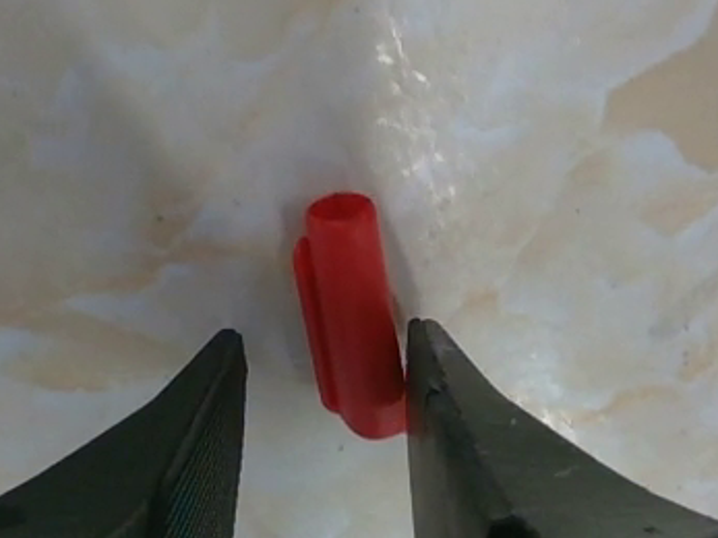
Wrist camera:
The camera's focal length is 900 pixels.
Input: Find the true width of the red cap.
Output: 0.6 inches
Input: What is the depth value of the red cap?
Output: 5.4 inches
